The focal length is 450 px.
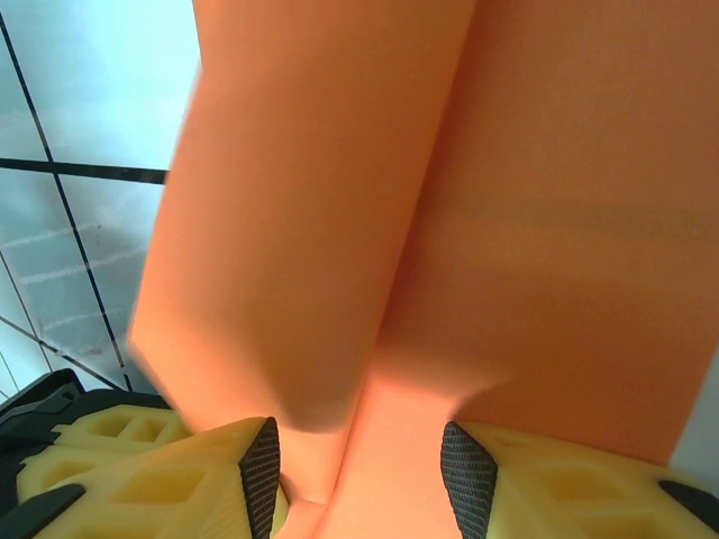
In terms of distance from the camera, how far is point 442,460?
9.0 centimetres

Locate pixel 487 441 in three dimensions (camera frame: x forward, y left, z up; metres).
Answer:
(0.076, -0.022, -0.029)

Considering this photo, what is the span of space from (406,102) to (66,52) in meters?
0.108

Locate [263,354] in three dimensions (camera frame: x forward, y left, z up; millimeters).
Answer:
(96, 21, -17)

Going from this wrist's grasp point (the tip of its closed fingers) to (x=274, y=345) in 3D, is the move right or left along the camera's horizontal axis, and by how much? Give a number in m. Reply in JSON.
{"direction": "left", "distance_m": 0.020}

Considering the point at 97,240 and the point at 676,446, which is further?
the point at 97,240

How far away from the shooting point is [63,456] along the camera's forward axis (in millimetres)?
115

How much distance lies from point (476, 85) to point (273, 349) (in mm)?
65

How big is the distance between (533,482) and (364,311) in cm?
4.0

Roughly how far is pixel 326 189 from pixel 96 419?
0.354 ft

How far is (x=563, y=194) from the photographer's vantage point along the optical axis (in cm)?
6.1

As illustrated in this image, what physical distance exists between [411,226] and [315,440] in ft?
0.188

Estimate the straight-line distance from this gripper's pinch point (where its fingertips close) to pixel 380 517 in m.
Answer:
0.031

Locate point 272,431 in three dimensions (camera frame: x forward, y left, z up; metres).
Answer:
(0.089, 0.017, -0.032)

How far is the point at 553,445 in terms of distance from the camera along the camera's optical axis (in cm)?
7.4

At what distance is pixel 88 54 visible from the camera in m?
0.114

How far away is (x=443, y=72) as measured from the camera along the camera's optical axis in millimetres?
62

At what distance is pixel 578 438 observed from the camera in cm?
7.4

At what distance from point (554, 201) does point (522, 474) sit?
40mm

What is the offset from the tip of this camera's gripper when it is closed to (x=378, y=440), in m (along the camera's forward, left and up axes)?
(0.006, -0.002, -0.003)

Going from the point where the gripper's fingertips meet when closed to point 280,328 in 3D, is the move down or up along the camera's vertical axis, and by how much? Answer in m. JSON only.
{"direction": "up", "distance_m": 0.023}

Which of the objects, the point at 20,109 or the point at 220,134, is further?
the point at 20,109

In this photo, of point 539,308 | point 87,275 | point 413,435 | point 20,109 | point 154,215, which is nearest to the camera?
point 539,308

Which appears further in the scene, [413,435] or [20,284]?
[20,284]

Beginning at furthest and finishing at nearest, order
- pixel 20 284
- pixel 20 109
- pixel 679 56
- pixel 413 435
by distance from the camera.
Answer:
pixel 20 284
pixel 20 109
pixel 413 435
pixel 679 56

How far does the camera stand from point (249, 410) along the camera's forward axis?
0.105 m

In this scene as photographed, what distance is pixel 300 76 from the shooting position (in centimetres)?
7.0
